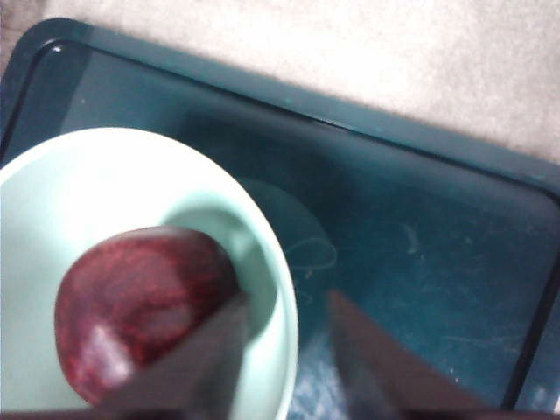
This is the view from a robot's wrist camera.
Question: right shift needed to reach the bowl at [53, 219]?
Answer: Nope.

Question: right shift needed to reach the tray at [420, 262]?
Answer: Yep.

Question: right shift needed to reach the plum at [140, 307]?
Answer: Nope.

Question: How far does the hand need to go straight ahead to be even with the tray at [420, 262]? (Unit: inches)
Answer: 1.1 inches.

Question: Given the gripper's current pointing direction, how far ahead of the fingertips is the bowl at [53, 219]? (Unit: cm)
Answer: 2.7 centimeters.

